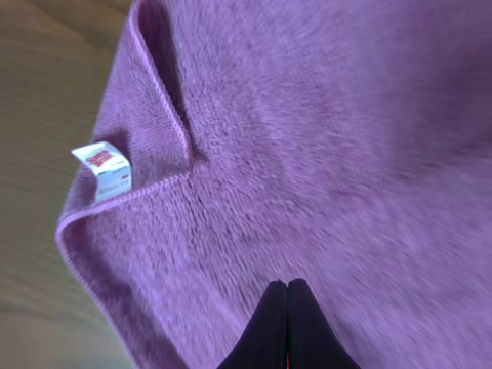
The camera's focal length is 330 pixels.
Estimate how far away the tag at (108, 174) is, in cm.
18.3
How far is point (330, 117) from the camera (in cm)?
16.7
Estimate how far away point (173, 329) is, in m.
0.20
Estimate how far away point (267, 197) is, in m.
0.18
